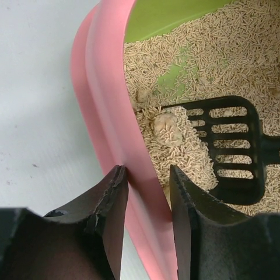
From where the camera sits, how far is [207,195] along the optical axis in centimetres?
9.2

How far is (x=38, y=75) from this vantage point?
0.849 feet

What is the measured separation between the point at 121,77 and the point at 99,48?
1.8 centimetres

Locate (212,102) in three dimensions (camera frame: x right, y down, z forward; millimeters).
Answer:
(68, -35, 213)

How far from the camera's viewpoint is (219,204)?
81mm

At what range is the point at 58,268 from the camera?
0.046 m

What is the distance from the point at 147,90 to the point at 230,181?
0.127m

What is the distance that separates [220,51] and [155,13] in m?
0.091

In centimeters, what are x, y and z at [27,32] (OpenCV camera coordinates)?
(-12.3, -11.9, 25.6)

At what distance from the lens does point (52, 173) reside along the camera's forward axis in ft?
0.871

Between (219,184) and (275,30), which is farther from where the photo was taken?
(275,30)

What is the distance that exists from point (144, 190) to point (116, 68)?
0.228ft

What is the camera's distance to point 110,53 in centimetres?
11.9

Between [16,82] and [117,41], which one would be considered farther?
[16,82]

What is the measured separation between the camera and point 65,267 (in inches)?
1.96

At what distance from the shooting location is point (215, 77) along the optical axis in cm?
25.9

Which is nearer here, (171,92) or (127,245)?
(171,92)
